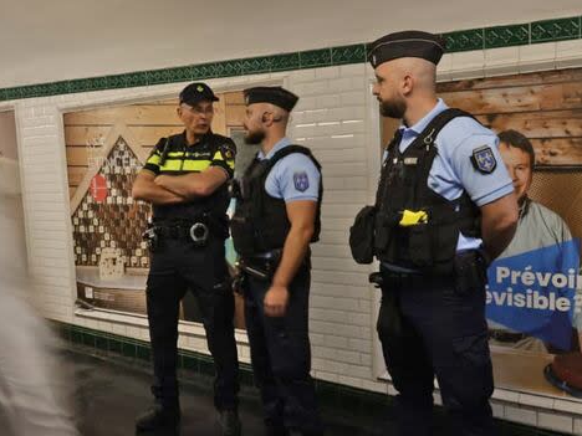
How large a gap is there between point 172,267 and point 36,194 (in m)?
2.50

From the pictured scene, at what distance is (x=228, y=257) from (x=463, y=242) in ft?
7.48

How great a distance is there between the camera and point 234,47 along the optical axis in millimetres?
4003

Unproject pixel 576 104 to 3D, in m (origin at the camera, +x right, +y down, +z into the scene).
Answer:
(1.33, -0.53, 2.94)

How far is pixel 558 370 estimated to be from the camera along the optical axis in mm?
3082

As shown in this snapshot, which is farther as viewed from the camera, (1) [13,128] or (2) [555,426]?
(1) [13,128]

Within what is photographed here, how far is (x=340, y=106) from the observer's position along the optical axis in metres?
3.63

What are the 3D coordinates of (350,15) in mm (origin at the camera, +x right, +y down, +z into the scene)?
(334, -1162, 3538)

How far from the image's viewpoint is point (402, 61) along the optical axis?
7.95ft

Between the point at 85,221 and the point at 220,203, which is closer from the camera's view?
the point at 220,203

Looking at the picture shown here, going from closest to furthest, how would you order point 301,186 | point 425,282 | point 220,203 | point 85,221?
point 425,282
point 301,186
point 220,203
point 85,221

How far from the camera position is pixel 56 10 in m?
4.32

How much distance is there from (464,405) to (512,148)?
1.38 m

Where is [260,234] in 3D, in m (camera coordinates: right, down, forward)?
(-0.15, 0.08, 3.01)

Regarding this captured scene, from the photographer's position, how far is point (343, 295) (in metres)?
3.76

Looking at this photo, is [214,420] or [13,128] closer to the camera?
[214,420]

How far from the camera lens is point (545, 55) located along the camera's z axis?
9.72 feet

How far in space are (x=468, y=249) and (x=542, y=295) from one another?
104 centimetres

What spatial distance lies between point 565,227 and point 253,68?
6.84 ft

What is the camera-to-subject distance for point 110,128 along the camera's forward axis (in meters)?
4.77

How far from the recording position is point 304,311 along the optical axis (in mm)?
2950

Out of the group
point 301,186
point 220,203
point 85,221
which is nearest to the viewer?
point 301,186

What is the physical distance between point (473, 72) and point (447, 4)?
1.29 ft
